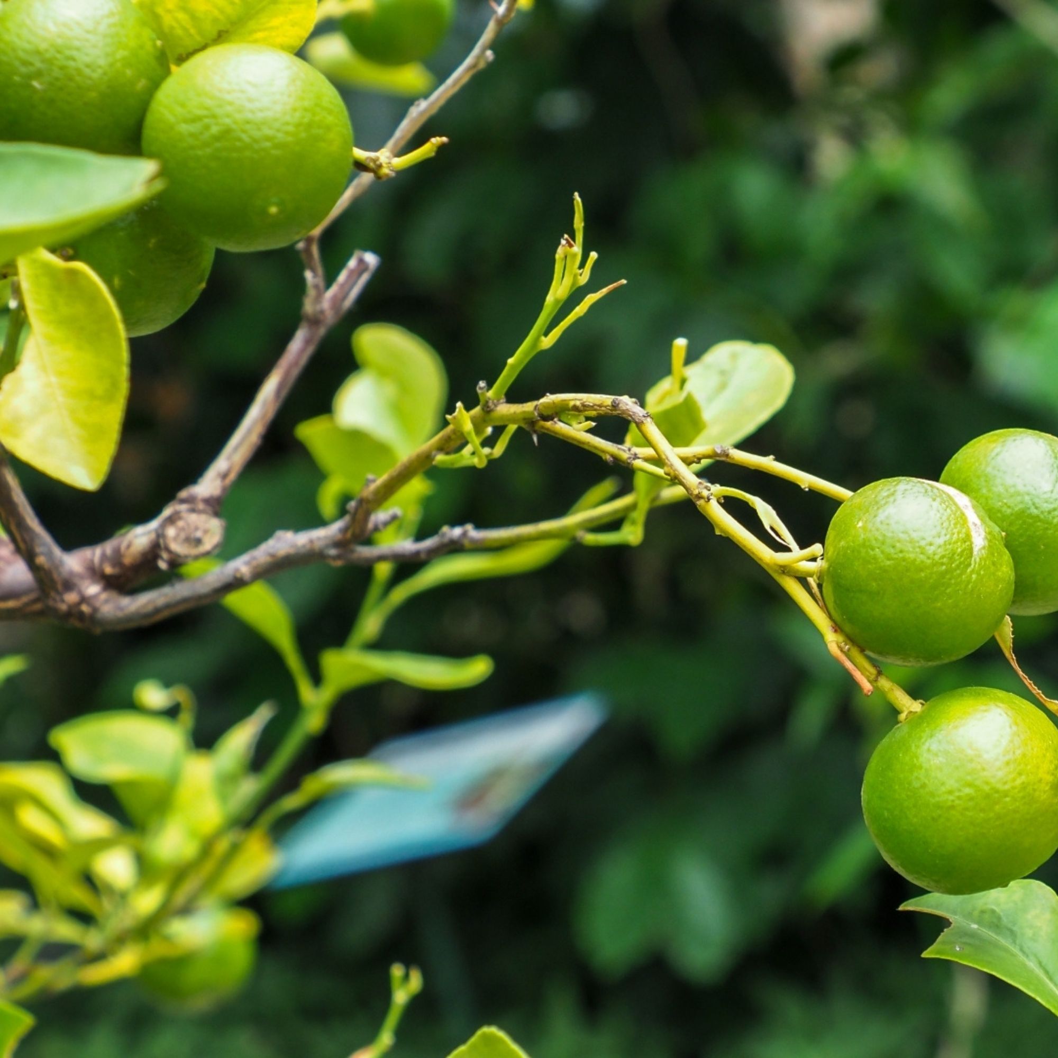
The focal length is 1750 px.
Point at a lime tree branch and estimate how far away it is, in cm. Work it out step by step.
Pixel: (346, 555)
Endpoints: (100, 610), (684, 496)
Span in the image = √((684 - 100)² + (610 - 496)²) = 595 px
Real span ≈ 13.3 cm
Depth = focal length · real span / span in the image = 1750 · 13.3 / 595 = 39.1 cm
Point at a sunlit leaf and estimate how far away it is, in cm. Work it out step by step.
Pixel: (731, 390)
Endpoints: (634, 439), (788, 363)
Span in the image = √((788 - 634)² + (439 - 363)²) = 172 px
Real span ≈ 4.2 cm
Depth = focal length · real span / span in the image = 1750 · 4.2 / 172 = 42.7 cm
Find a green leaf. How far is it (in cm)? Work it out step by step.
Pixel: (400, 671)
Endpoints: (319, 666), (491, 671)
Span in the image = √((491 - 319)² + (671 - 666)²) = 172 px
Real span ≈ 5.1 cm
Depth = focal length · real span / span in the image = 1750 · 5.1 / 172 = 51.9 cm
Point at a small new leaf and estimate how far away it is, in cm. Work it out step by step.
Pixel: (263, 621)
Endpoints: (206, 558), (313, 689)
Span in the image = √((313 - 206)² + (689 - 558)²) = 169 px
Real span ≈ 5.0 cm
Depth = focal length · real span / span in the image = 1750 · 5.0 / 169 = 51.8 cm
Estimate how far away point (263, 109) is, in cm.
33.0
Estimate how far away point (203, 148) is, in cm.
32.6
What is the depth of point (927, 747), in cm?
33.6
